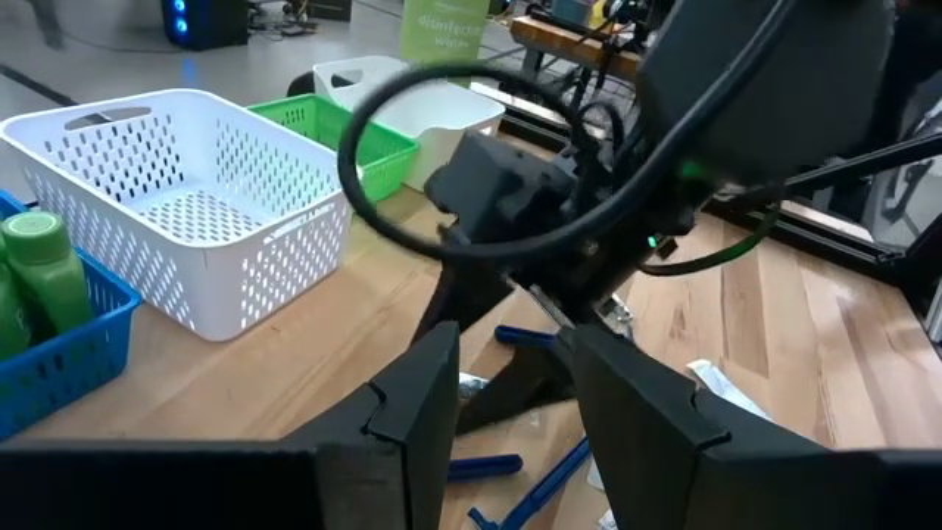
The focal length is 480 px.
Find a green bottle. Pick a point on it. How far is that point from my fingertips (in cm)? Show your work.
Where the fingertips would meet: pixel (518, 352), depth ≈ 11.0 cm
Green bottle: pixel (44, 259), depth ≈ 21.7 cm
Ahead = object depth - fingertip depth = 21.7 - 11.0 = 10.7 cm
Right of the fingertips ≈ -20.8 cm
Down from the fingertips ≈ -2.3 cm
Straight-line distance = √(ahead² + right² + down²) = √(10.7² + (-20.8)² + (-2.3)²) = 23.5 cm
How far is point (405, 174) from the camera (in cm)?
49.4
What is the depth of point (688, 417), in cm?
6.4
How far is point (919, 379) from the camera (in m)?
0.45
